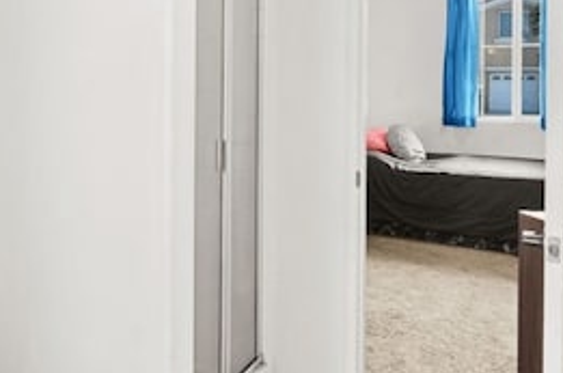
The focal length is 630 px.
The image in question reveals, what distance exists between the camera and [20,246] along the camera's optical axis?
162cm

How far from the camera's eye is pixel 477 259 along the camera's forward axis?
4778 mm

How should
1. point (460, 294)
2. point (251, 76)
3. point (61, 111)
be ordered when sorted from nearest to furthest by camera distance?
point (61, 111) → point (251, 76) → point (460, 294)

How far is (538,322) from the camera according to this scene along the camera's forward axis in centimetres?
255

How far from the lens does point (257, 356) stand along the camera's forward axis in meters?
2.68

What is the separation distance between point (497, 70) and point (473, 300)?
3.01 meters

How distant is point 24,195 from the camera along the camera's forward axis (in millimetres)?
1589

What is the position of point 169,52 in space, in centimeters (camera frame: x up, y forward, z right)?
(30, 133, -25)

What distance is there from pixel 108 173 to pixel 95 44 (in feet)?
1.02

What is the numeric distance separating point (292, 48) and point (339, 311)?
3.42 ft

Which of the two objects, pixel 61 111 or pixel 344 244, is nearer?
pixel 61 111

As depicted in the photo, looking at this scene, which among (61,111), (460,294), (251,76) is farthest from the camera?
(460,294)

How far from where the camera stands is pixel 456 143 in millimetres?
6218

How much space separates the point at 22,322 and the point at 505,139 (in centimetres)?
523

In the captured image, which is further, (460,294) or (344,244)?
(460,294)

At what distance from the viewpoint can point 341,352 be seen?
2587 mm

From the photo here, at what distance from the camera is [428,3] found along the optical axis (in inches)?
244

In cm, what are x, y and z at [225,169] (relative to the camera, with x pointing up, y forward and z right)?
(7, 231, -21)

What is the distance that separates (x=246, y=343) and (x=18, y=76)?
1.48 m

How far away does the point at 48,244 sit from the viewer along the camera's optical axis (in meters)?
1.57

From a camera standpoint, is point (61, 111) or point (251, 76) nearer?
point (61, 111)

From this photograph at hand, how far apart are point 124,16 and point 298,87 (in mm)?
1225

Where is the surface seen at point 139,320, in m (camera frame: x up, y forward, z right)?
(-0.30, 1.47, -0.33)
